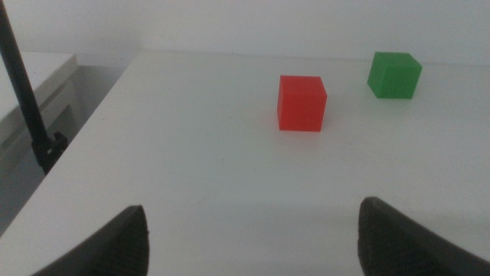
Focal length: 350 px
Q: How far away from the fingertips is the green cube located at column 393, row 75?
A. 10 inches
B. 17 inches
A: B
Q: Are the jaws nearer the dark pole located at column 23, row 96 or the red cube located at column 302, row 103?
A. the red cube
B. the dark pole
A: A
